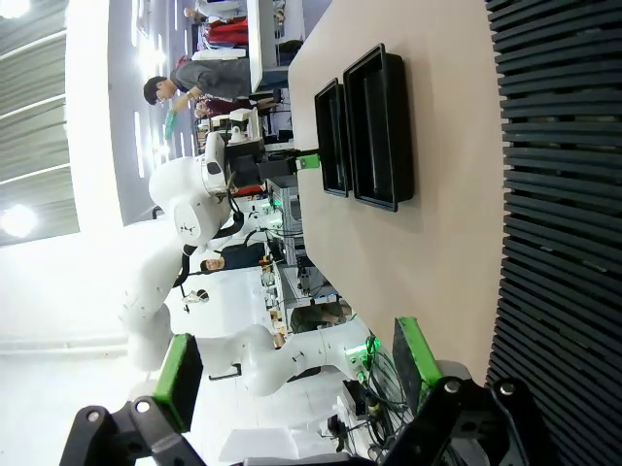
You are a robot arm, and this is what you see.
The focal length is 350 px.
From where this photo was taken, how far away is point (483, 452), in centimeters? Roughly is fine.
8 cm
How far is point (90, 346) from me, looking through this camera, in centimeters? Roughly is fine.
416 cm
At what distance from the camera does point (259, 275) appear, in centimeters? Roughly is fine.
308 cm
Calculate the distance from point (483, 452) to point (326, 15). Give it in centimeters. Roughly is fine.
69 cm
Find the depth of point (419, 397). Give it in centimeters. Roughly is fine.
10 cm
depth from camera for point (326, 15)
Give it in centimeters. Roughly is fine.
57 cm
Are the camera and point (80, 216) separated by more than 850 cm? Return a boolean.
false
